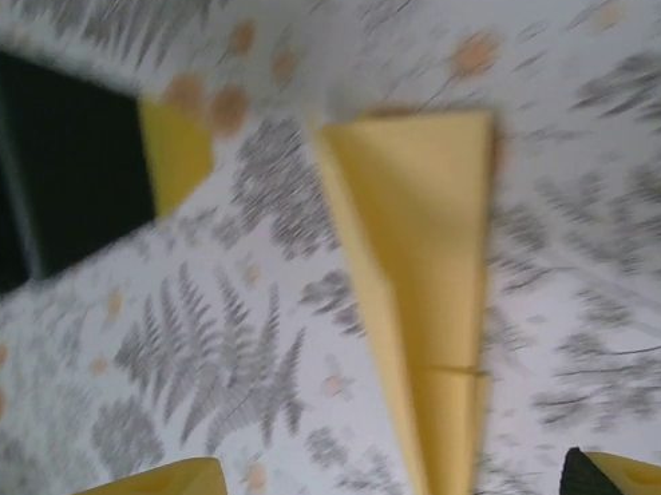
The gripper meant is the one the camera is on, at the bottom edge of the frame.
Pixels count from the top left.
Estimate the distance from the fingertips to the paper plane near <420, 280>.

4.7 inches

